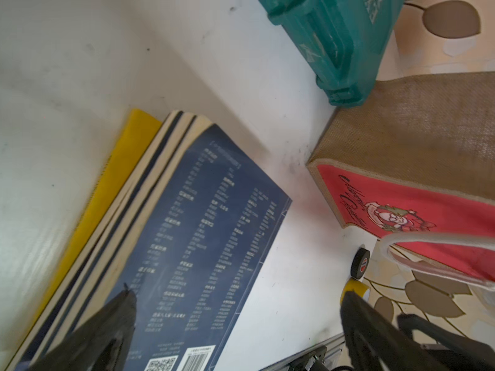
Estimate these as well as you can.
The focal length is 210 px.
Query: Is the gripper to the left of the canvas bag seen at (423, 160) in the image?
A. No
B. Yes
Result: B
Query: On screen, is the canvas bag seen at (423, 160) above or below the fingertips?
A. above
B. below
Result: A
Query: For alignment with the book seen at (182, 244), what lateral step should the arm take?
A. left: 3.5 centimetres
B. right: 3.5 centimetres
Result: A
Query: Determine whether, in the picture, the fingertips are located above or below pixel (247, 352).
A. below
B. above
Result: B
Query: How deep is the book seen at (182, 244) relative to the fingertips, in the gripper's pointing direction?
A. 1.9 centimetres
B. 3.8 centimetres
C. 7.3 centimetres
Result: B
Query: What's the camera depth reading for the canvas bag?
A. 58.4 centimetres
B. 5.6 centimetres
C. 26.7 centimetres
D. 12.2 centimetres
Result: C
